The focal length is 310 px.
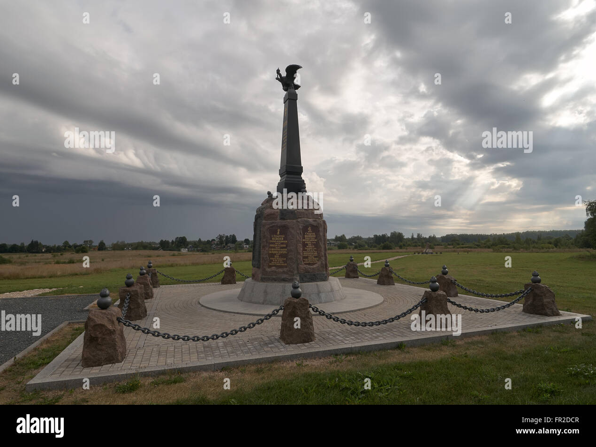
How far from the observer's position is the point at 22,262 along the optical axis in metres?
35.4

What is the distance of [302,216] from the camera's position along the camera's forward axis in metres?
11.2

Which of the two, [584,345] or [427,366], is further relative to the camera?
[584,345]

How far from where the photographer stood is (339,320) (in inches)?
279

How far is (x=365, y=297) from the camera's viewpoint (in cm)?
1152

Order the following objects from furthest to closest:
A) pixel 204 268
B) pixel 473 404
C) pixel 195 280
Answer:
pixel 204 268 → pixel 195 280 → pixel 473 404

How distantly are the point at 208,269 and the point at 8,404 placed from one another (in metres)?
22.7

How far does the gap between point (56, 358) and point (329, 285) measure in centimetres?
763

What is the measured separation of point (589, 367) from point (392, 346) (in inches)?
124

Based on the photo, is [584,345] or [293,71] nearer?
[584,345]

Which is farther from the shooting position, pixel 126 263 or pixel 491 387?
pixel 126 263

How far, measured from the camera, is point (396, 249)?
216ft

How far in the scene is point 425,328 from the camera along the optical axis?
25.1 feet

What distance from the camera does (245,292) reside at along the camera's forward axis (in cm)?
1117

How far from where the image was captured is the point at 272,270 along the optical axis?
35.6 feet

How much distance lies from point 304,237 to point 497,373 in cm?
698

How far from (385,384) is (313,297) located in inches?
236

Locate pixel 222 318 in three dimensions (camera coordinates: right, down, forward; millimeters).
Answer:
(-2109, 2681, 8795)

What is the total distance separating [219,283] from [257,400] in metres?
13.5

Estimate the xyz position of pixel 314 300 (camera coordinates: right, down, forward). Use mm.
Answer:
(549, 2572, 10445)

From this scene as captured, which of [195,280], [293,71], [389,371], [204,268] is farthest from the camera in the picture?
[204,268]

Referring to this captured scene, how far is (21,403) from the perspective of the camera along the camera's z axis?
434cm
